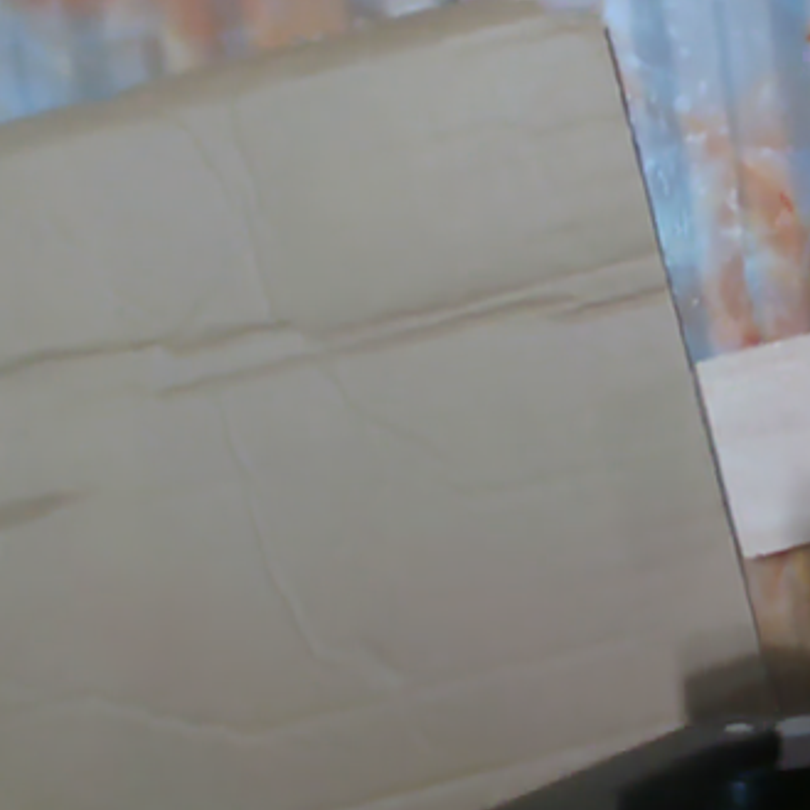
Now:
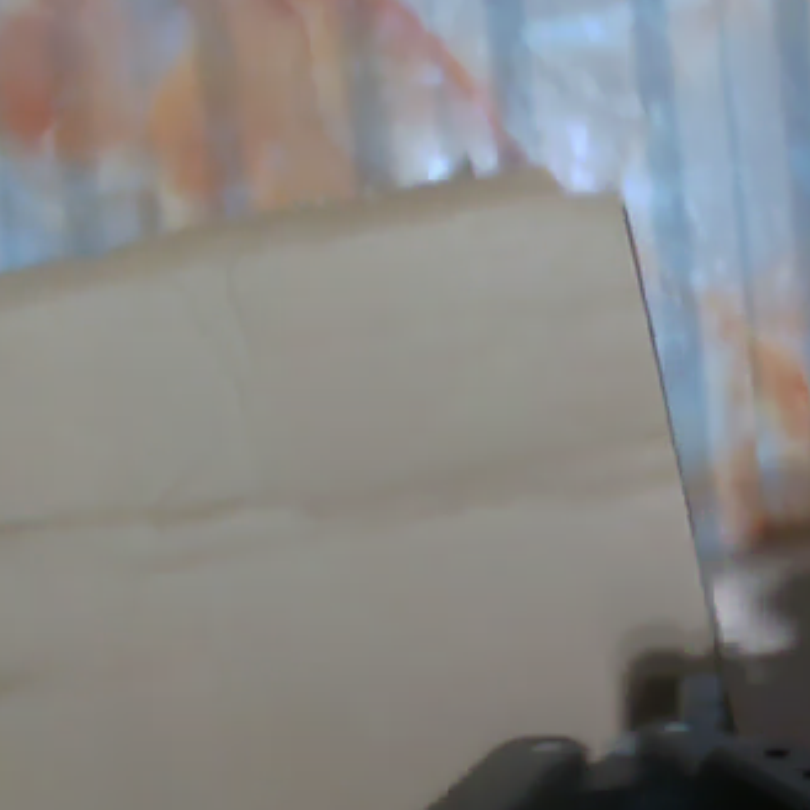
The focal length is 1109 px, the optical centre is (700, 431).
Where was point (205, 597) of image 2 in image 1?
[222, 420]
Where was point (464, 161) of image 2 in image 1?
out of view
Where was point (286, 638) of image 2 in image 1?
[301, 458]
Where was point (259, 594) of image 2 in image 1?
[273, 417]
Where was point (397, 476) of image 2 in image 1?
[399, 299]
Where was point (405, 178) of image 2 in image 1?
[394, 8]
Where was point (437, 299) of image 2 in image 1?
[428, 125]
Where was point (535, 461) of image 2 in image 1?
[530, 281]
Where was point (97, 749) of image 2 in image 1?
[127, 568]
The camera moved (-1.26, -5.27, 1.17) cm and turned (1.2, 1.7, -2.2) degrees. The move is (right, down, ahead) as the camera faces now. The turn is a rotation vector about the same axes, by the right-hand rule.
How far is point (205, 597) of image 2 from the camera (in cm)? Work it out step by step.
Same point in image 1: (222, 420)
Lens distortion: small
With the camera's turn undone = (222, 420) rotated by (-1.2, -1.7, 2.2) degrees = (183, 424)
Disparity in y = 424 − 597 = -173 px
Pixels from centre = 424 − 431 = -7 px
Depth = (focal length × move down − pixels from centre × move ahead) ÷ disparity = (1109 × (-5.27) − (-7) × 1.17) ÷ (-173) = (-5844.43 − (-8.19)) ÷ (-173) = -5836.24 ÷ (-173) = 33.7 cm
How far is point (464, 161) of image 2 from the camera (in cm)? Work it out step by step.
Same point in image 1: out of view, so can't triangulate
Estimated depth ≈ 34.9 cm
